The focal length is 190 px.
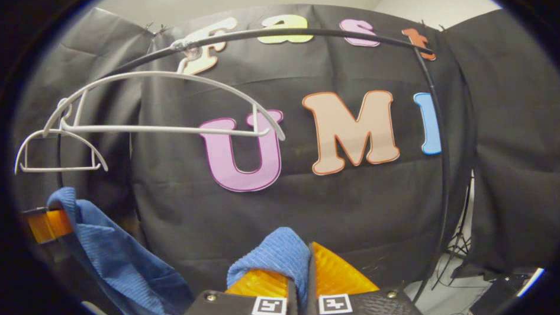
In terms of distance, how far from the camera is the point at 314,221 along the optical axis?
0.619m

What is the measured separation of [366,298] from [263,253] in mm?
72

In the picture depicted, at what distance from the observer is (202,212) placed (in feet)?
2.064

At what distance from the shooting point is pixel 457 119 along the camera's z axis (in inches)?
23.23

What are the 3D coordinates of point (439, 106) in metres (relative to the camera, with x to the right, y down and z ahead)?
(0.325, -0.128, 0.275)

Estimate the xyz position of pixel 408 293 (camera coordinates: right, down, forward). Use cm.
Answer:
(79.9, 99.7, 67.9)

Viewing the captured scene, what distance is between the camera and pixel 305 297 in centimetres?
7.4

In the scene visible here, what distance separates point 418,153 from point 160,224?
3.427 ft

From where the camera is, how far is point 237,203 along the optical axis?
0.652 m

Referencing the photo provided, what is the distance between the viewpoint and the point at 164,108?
0.618m

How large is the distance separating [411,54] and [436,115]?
665mm

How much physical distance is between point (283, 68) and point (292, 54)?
9.1 cm

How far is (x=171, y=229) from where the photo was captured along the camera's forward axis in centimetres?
57.3

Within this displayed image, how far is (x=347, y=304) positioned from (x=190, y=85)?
778 mm

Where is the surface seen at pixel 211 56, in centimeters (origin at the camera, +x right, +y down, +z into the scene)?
(-29.3, -47.1, 64.1)

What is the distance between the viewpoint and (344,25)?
0.655 meters

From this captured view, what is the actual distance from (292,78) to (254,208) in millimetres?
541

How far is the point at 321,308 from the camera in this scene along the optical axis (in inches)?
2.16
